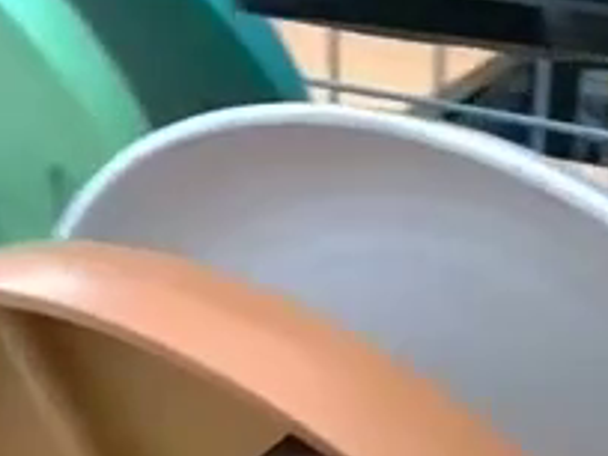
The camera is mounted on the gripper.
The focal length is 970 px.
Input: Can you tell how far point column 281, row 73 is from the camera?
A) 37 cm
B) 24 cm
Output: A
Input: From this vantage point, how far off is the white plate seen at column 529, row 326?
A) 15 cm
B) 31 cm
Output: A
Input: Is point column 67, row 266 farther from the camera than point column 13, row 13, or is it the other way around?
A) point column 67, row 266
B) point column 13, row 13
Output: B
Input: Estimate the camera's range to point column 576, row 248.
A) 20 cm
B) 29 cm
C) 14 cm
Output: C
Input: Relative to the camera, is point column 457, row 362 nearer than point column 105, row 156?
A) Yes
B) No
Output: A
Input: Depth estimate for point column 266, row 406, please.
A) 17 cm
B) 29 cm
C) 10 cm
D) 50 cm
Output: C
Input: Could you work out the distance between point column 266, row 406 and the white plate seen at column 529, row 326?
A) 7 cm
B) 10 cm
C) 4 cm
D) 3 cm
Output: A
